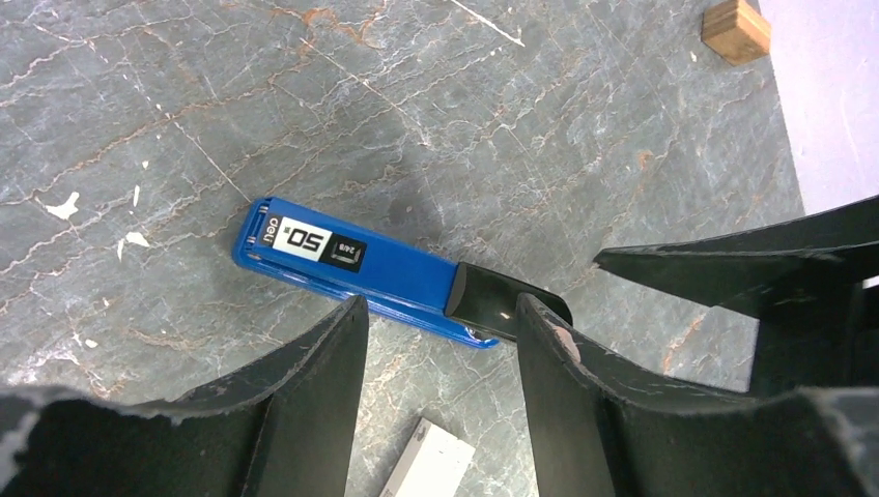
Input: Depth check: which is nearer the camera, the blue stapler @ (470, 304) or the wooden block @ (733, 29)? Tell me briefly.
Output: That's the blue stapler.
